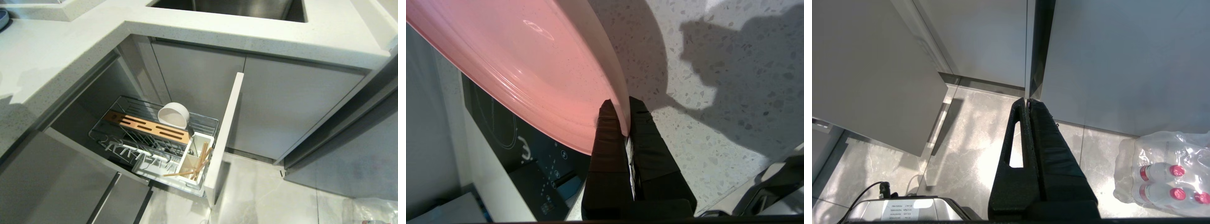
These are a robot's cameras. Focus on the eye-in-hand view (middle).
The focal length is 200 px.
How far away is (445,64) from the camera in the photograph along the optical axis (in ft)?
1.605

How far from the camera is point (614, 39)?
167 millimetres

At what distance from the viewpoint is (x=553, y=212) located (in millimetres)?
333

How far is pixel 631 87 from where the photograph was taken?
0.168 m

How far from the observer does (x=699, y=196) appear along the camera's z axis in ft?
0.499

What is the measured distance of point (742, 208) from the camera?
13.4cm

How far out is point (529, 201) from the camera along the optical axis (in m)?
0.397

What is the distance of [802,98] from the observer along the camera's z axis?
0.325ft
